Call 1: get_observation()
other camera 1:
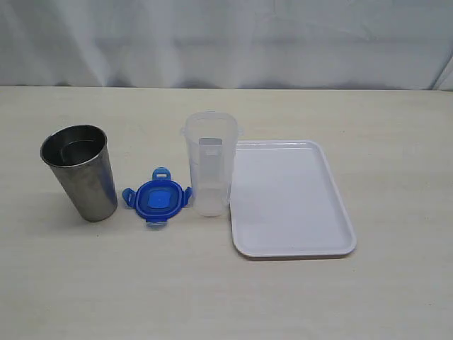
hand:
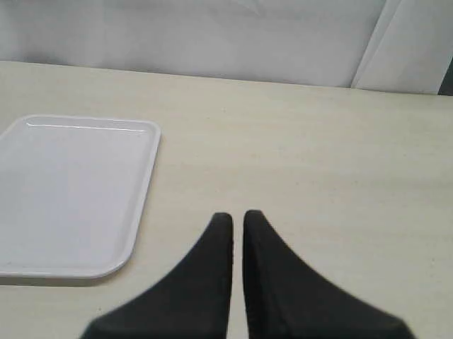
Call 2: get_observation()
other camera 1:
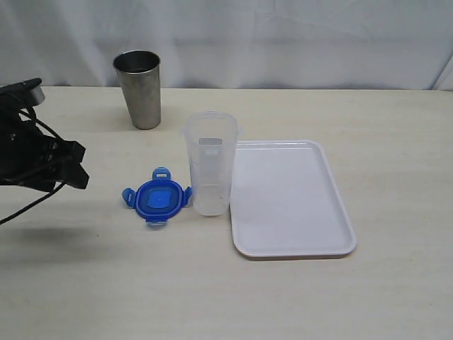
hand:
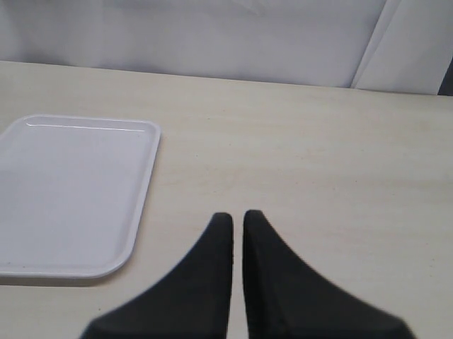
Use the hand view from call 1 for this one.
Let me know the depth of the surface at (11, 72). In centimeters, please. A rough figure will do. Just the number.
65
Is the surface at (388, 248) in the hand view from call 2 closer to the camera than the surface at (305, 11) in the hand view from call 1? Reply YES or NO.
YES
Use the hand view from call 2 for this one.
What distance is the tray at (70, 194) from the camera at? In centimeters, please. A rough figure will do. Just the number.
39
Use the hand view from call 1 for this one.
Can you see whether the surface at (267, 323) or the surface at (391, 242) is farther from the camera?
surface at (391, 242)
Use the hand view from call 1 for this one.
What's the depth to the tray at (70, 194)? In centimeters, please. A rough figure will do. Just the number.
39
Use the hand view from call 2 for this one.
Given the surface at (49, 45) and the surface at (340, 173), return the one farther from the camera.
surface at (49, 45)
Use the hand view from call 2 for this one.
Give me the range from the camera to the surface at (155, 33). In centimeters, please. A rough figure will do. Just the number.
66
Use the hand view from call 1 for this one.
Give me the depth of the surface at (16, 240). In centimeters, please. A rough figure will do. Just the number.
34
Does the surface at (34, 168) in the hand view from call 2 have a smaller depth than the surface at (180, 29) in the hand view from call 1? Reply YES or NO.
YES
